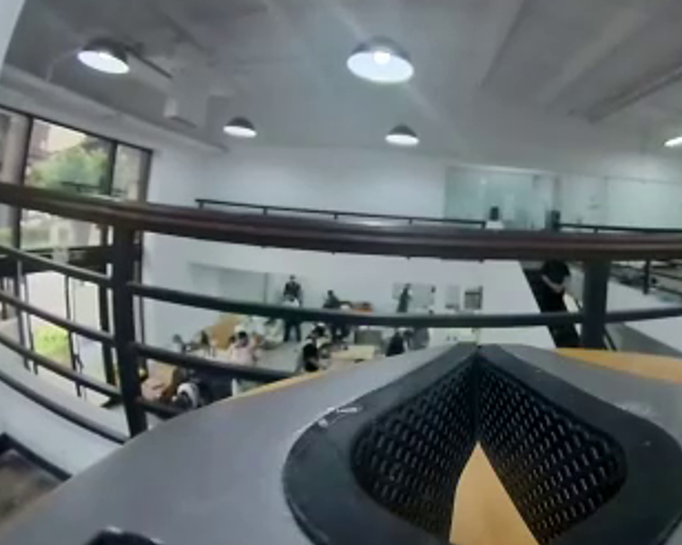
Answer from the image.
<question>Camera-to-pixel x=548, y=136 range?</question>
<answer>4.79 m</answer>
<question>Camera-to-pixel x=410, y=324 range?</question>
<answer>0.82 m</answer>
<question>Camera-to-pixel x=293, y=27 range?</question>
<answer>3.76 m</answer>
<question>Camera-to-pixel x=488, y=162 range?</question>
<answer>5.22 m</answer>
